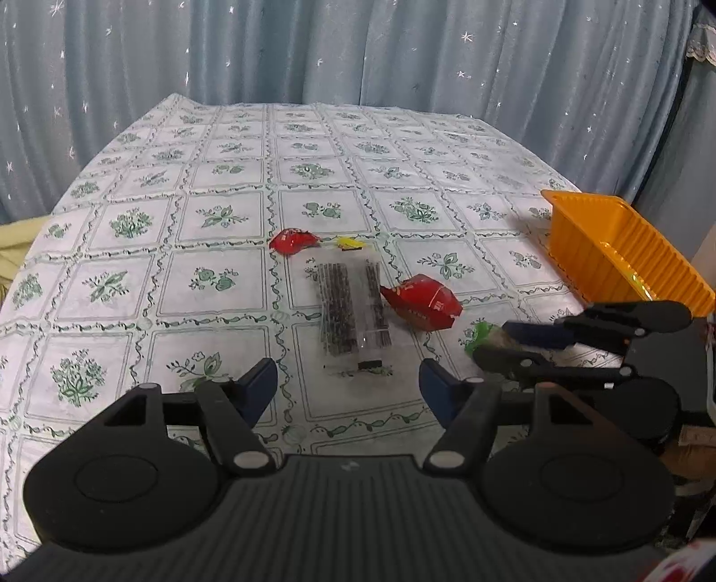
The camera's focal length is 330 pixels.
Would you say point (168, 310) or point (172, 98) is farther from the camera?
A. point (168, 310) B. point (172, 98)
Answer: B. point (172, 98)
Compute the depth of point (618, 153) in camera coordinates.
A. 130.5cm B. 91.0cm C. 187.1cm D. 268.2cm
Answer: B. 91.0cm
Between point (176, 289) and point (186, 141), which is nearer the lens?
A. point (186, 141) B. point (176, 289)
Answer: B. point (176, 289)
Report the depth value at point (193, 317).
A. 21.7cm B. 96.1cm C. 35.7cm D. 58.6cm
Answer: A. 21.7cm
